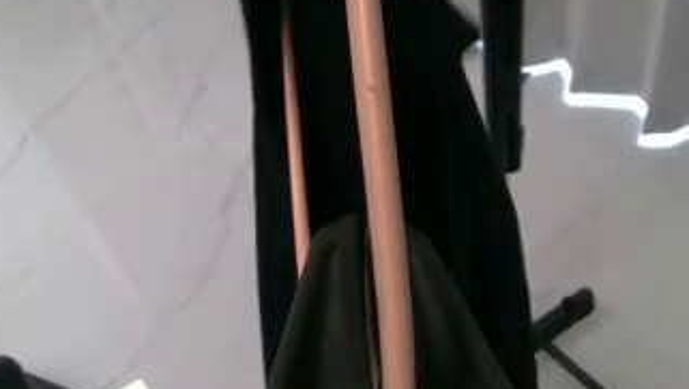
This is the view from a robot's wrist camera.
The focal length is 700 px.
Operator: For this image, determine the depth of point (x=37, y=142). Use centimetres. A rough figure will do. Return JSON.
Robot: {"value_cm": 189}
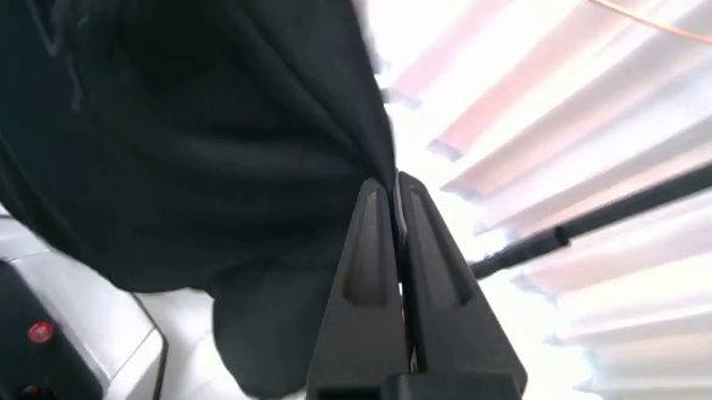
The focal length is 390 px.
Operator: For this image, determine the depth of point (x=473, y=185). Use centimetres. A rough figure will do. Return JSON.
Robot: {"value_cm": 122}
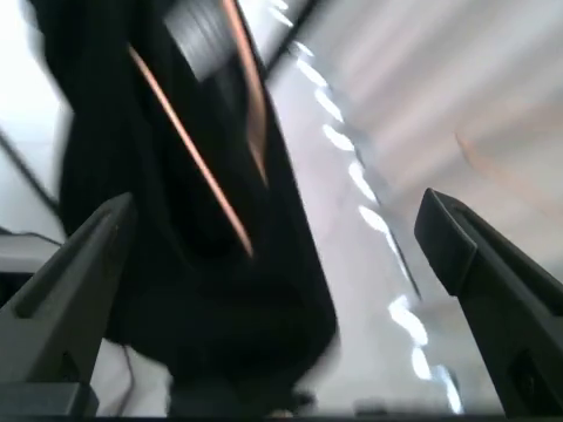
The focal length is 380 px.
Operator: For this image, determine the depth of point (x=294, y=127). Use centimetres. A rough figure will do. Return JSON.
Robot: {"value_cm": 154}
